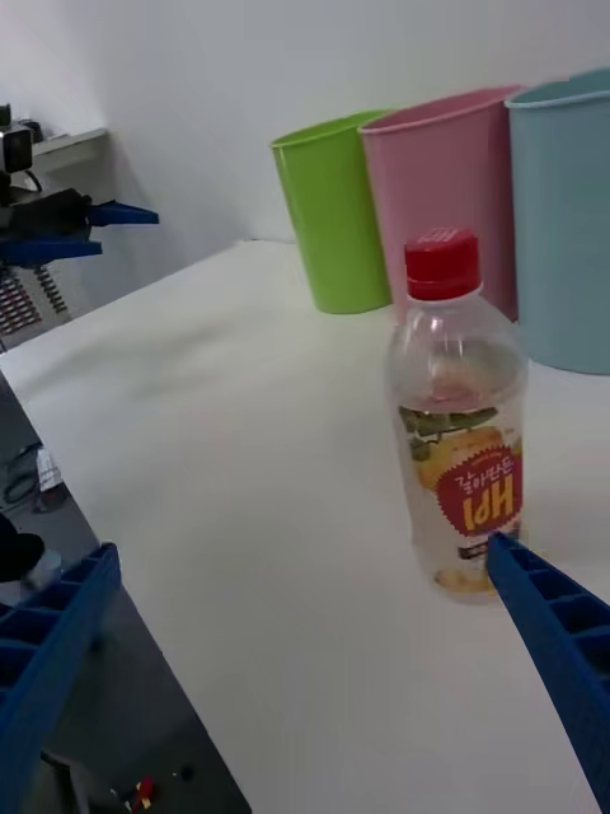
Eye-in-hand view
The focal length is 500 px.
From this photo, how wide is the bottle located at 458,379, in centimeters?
5.9 centimeters.

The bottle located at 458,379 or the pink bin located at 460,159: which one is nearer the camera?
The bottle.

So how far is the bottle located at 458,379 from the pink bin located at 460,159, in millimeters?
327 millimeters.

